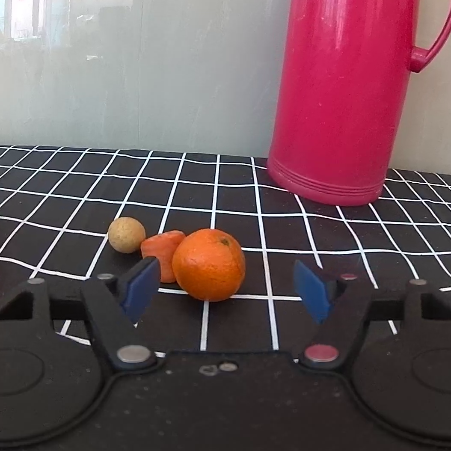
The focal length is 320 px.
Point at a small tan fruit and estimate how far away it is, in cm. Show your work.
Location: (126, 234)
Edges: (116, 251), (135, 218)
Span in the image = √((135 - 116)² + (251 - 218)²) = 38 px
Real span ≈ 2.6 cm
Depth = focal length × real span / span in the image = 320 × 2.6 / 38 = 21.9 cm
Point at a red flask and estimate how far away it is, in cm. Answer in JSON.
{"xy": [356, 59], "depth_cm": 24.9}
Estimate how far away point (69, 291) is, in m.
0.081
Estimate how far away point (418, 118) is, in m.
0.388
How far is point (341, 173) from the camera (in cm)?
29.0
